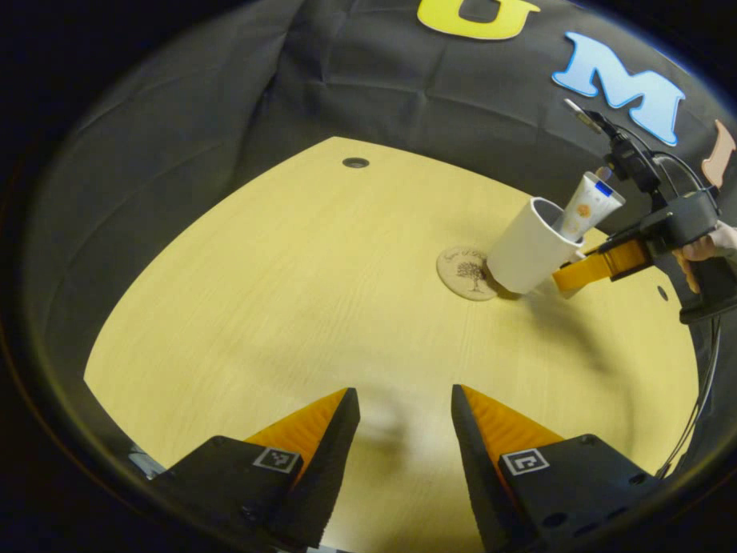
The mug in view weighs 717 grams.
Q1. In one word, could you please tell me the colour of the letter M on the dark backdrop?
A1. Blue

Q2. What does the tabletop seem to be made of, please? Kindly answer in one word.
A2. Wood

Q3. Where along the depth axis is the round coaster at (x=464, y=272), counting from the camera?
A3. 0.347 m

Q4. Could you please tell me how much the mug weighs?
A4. 717 grams

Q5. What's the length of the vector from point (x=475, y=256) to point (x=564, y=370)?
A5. 0.239 m

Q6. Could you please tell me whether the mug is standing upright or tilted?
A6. It is tilted

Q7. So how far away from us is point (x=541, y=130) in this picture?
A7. 0.430 m

